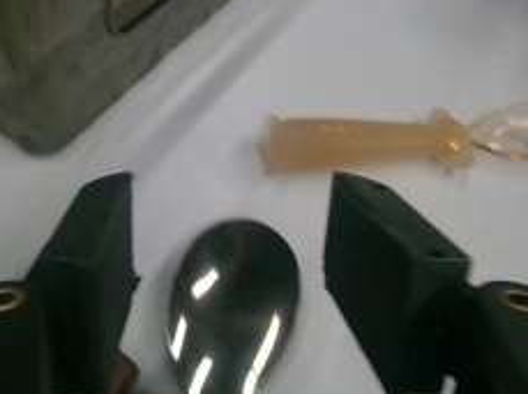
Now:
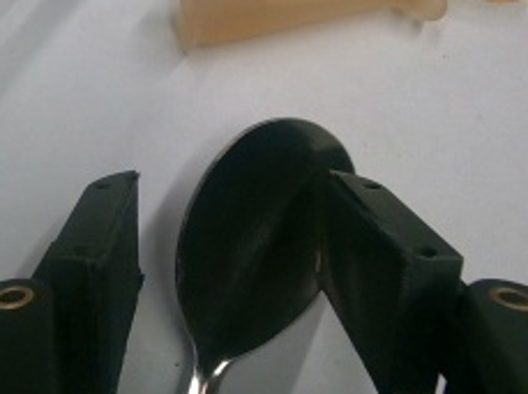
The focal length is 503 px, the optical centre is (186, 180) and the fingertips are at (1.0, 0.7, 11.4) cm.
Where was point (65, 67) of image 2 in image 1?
[178, 176]
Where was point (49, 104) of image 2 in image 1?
[166, 203]
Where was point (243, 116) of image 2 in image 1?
[313, 229]
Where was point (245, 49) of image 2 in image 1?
[315, 177]
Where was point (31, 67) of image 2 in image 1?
[153, 173]
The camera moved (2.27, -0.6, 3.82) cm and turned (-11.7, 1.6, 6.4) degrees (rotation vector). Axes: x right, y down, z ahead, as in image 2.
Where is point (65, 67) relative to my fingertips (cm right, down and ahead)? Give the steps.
Same point in image 1: (178, 176)
Lens distortion: small
With the camera's turn undone = (178, 176) rotated by (11.7, -1.6, -6.4) degrees = (157, 74)
Shift in x = 157 - 65 = 92 px
Pixels from centre = 157 - 186 = -29 px
Depth = (focal length · move right - pixels from centre · move ahead) / shift = (503 · 2.27 - (-29) · 3.82) / 92 = (1141.81 - (-110.78)) / 92 = 1252.59 / 92 = 13.6 cm
Right of the camera = (x - centre x) · depth / focal length = (65 - 186) · 13.6 / 503 = -3.3 cm
Down from the camera = (y - centre y) · depth / focal length = (67 - 180) · 13.6 / 503 = -3.1 cm
From the fingertips = (right, down, depth) - fingertips = (-3.3, -3.1, 13.6) - (1.0, 0.7, 11.4) = (-4.3, -3.8, 2.2) cm
Between the fingers? no
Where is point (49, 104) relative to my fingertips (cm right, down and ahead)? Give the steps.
Same point in image 1: (166, 203)
Lens distortion: small
With the camera's turn undone = (166, 203) rotated by (11.7, -1.6, -6.4) degrees = (149, 103)
Shift in x = 149 - 49 = 100 px
Pixels from centre = 149 - 186 = -37 px
Depth = (focal length · move right - pixels from centre · move ahead) / shift = (503 · 2.27 - (-37) · 3.82) / 100 = (1141.81 - (-141.34)) / 100 = 1283.15 / 100 = 12.8 cm
Right of the camera = (x - centre x) · depth / focal length = (49 - 186) · 12.8 / 503 = -3.5 cm
Down from the camera = (y - centre y) · depth / focal length = (104 - 180) · 12.8 / 503 = -1.9 cm
From the fingertips = (right, down, depth) - fingertips = (-3.5, -1.9, 12.8) - (1.0, 0.7, 11.4) = (-4.5, -2.6, 1.4) cm
Between the fingers? no
